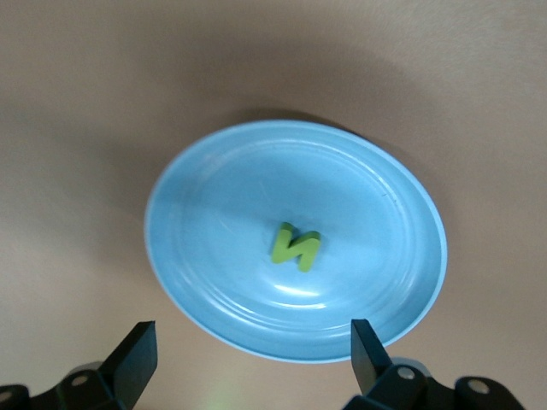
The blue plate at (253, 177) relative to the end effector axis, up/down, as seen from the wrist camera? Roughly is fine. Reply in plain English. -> 7 centimetres up.
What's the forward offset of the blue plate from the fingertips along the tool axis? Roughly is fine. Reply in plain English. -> Roughly 6 centimetres ahead of the tips.
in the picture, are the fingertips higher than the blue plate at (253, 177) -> No.
